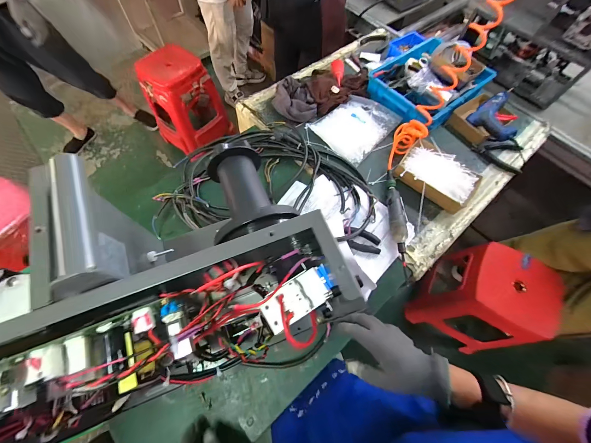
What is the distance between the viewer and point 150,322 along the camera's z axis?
20.5cm

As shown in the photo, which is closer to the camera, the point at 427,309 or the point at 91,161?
the point at 427,309

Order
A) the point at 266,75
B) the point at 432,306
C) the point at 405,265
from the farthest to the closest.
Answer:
the point at 266,75, the point at 432,306, the point at 405,265

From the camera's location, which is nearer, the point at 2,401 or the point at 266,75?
the point at 2,401

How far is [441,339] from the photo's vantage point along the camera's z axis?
3.909 feet

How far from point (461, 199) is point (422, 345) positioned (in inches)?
36.20

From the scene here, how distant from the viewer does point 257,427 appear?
19.26 inches

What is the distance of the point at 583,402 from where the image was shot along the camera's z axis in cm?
112.9

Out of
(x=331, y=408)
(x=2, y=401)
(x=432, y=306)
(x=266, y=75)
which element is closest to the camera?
(x=2, y=401)

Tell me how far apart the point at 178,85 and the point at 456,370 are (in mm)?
1517

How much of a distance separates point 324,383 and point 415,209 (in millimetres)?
490

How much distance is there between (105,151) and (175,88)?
82.1 centimetres

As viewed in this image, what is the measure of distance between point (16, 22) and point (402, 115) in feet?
4.845

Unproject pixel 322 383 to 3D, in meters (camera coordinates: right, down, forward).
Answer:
(0.060, 0.364, 0.566)

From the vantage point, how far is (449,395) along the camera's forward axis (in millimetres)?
312

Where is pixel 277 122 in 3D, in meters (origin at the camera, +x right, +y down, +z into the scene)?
(-0.058, -0.320, 0.814)

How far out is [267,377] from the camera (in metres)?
0.521

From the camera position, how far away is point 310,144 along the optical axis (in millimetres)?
792

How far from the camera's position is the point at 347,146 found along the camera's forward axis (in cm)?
77.2

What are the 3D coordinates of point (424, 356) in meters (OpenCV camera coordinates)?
(0.181, 0.190, 0.353)

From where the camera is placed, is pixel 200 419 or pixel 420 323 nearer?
pixel 200 419

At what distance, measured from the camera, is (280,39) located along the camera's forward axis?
1195 millimetres

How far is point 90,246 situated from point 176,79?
4.402ft
